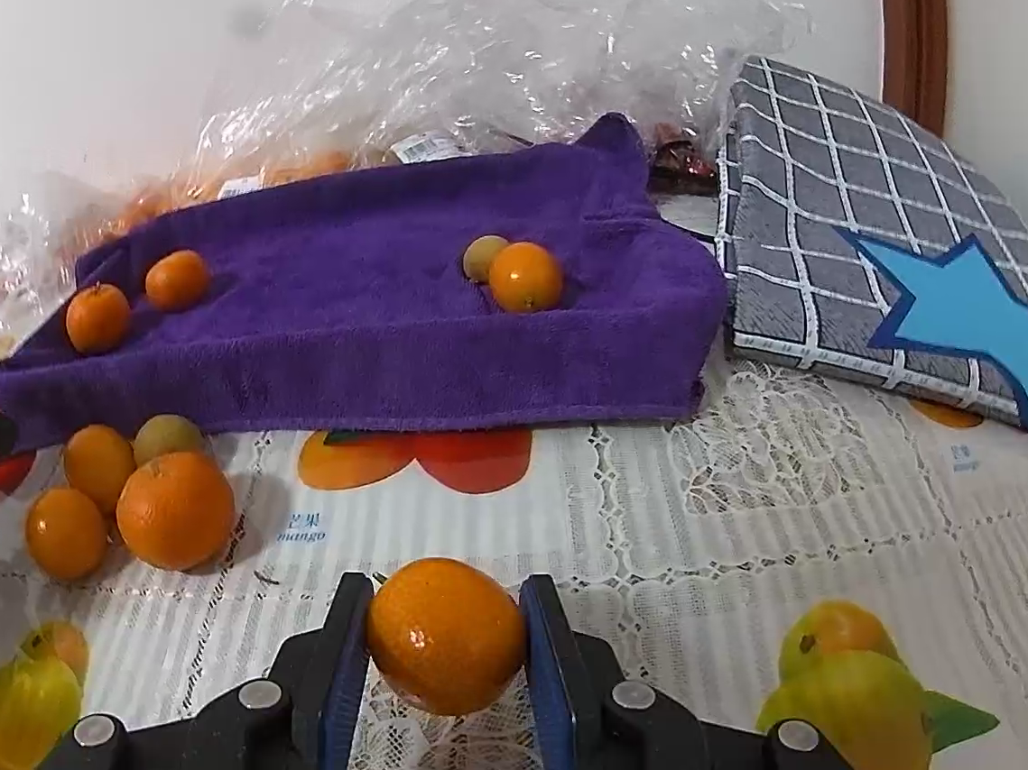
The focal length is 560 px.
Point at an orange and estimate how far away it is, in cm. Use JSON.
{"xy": [444, 637], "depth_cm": 9.6}
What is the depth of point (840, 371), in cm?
17.6
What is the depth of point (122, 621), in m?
0.158
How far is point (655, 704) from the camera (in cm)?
7.5
